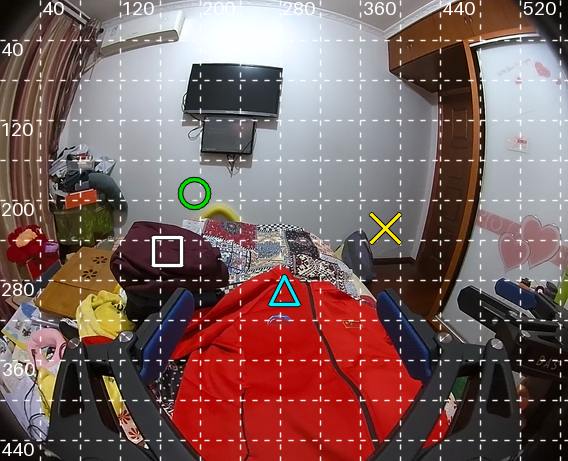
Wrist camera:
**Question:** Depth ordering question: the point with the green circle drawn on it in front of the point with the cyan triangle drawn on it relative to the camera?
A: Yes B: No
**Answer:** B

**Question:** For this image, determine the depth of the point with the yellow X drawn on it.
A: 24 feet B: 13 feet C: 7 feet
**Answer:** C

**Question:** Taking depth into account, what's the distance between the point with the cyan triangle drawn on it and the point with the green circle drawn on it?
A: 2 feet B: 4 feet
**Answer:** B

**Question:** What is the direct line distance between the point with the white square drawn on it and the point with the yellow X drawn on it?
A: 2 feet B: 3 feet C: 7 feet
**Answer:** C

